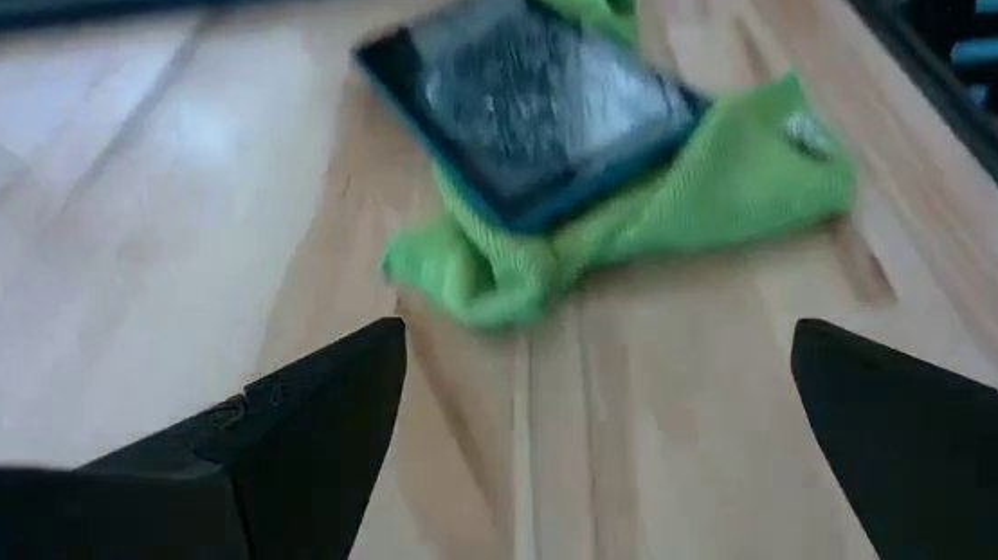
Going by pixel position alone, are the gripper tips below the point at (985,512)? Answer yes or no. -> no
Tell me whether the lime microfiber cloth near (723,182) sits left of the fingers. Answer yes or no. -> no
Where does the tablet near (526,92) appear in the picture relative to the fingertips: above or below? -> above
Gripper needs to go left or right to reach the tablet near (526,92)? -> left
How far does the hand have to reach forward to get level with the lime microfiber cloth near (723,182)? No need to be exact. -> 0.13 metres
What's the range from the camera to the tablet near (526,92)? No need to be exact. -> 0.28 metres
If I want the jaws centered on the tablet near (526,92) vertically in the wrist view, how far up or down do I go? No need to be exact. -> up: 0.03 metres
